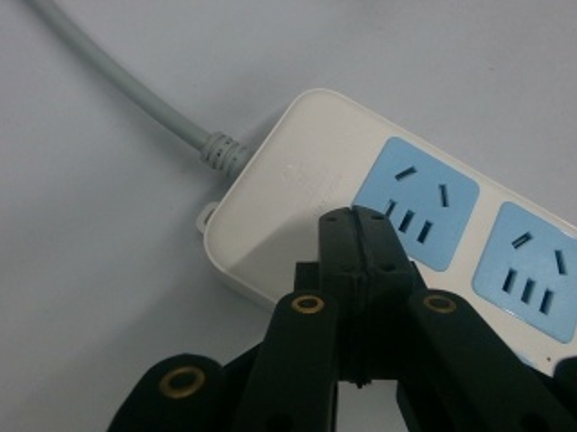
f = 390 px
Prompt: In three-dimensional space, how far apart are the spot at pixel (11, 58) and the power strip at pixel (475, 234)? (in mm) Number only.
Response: 181

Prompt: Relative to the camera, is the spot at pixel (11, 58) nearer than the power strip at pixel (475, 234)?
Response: no

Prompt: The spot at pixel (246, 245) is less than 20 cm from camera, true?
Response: yes

